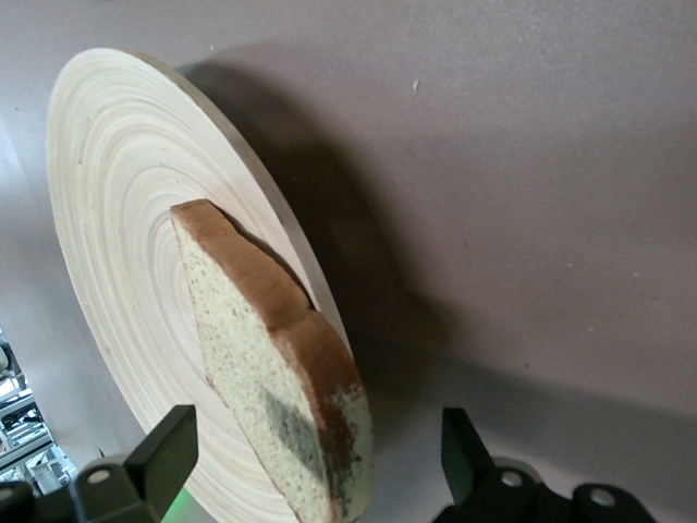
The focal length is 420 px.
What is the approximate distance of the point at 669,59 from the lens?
98 mm

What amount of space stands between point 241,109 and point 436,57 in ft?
0.34

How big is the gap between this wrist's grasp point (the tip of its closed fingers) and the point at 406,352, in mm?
45

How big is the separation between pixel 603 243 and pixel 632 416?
0.06 metres

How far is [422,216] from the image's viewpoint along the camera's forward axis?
0.15 metres

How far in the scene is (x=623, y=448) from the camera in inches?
5.33

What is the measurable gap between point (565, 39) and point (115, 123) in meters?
0.22

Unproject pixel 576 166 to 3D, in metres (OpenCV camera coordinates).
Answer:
(0.063, -0.027, 0.117)

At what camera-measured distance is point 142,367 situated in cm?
33.3

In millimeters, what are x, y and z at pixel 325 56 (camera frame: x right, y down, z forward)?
(-10, -78, 159)

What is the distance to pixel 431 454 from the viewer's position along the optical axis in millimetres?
195

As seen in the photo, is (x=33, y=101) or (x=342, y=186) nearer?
(x=342, y=186)

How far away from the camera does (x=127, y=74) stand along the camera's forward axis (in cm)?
18.0

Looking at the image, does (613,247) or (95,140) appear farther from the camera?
(95,140)

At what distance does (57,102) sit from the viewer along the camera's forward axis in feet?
0.77

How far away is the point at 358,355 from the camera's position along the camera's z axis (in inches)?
8.03

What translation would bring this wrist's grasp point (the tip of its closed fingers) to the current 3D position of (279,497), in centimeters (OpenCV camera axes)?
(-3.1, 7.7, 8.0)

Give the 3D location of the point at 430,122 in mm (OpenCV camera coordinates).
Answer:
(27, -47, 141)

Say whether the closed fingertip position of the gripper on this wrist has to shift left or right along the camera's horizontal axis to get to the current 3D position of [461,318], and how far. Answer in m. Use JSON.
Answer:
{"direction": "right", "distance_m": 0.052}

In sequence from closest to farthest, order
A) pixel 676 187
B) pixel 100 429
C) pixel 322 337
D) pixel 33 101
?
pixel 676 187 < pixel 322 337 < pixel 33 101 < pixel 100 429

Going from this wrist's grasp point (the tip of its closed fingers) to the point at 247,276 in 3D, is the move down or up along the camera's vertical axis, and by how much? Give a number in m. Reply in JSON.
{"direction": "up", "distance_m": 0.055}

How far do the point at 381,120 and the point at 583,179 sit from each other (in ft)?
0.23

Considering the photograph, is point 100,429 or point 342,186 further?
point 100,429

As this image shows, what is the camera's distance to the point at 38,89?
1.195 feet

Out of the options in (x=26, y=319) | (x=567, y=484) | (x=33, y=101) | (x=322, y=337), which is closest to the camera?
(x=322, y=337)

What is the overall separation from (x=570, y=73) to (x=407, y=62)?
51mm

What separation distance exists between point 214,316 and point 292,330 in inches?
2.88
